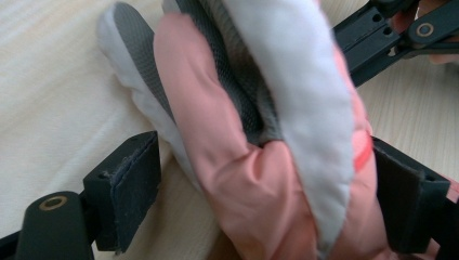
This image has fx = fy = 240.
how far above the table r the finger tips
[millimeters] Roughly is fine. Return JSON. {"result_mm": 19}
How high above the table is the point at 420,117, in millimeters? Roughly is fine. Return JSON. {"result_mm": 0}
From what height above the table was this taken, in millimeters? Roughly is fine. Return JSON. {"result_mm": 121}
